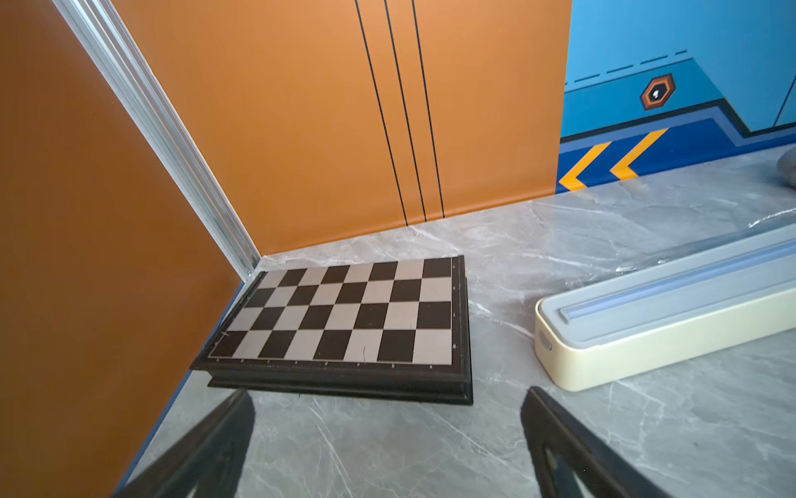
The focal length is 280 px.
How broad is the chessboard? (in millimeters) Digits only. -> 162
depth of the chessboard
(in millimeters) Digits only. -> 305
